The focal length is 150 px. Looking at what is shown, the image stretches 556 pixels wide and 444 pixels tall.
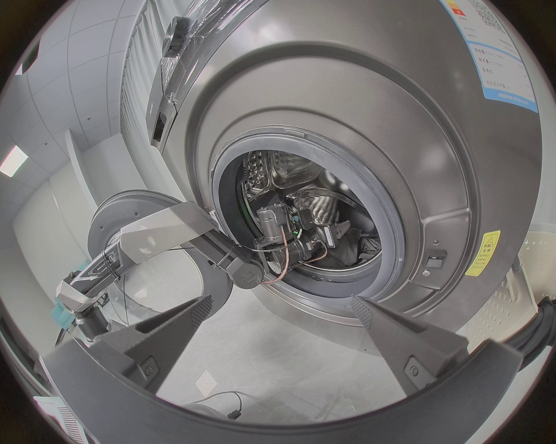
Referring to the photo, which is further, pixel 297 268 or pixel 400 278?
pixel 297 268

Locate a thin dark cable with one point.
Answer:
(240, 402)

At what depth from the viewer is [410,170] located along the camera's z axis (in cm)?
8.3

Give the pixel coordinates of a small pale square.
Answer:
(206,383)

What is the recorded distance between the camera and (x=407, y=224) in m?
0.105

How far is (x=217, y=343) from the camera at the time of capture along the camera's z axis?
0.546 meters

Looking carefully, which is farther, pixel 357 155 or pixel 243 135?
pixel 243 135

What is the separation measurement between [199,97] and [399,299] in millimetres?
365

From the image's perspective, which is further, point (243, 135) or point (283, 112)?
point (243, 135)

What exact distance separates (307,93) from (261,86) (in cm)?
4.5

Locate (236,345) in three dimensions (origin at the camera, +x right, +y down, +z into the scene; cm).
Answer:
(-17.9, 52.8, 52.0)

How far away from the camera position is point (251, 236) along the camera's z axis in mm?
373

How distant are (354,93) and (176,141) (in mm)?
285

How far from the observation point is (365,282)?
0.212m

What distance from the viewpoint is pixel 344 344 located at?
14.39 inches

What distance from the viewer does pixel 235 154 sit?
0.169m

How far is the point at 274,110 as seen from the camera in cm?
11.7

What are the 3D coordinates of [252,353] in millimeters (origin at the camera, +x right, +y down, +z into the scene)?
(-102, 517, 471)

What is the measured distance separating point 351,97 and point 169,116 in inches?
10.74
